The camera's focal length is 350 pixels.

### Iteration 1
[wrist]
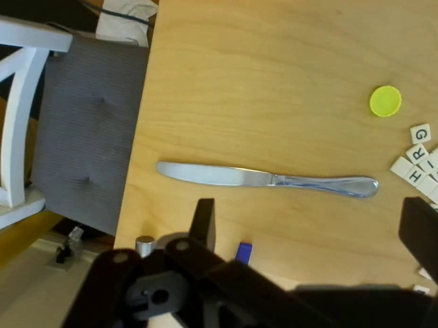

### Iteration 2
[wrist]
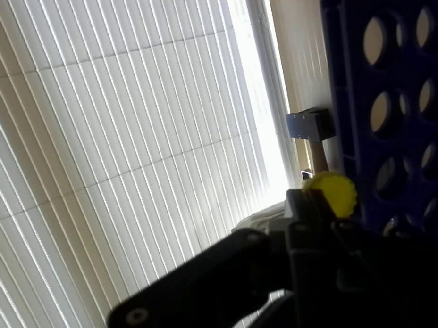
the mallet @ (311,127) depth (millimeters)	570
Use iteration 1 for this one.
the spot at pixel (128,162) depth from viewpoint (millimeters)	757
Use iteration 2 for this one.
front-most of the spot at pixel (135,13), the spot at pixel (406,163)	spot at pixel (406,163)
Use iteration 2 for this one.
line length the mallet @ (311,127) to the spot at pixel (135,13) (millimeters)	361
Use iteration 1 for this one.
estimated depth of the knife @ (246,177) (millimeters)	388
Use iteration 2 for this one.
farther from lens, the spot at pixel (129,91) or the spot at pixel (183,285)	spot at pixel (129,91)
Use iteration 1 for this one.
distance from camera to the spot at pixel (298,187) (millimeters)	392
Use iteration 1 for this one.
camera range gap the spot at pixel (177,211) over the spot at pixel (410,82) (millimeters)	66
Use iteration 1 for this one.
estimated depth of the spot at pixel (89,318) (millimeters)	86
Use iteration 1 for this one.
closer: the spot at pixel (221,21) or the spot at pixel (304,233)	spot at pixel (221,21)
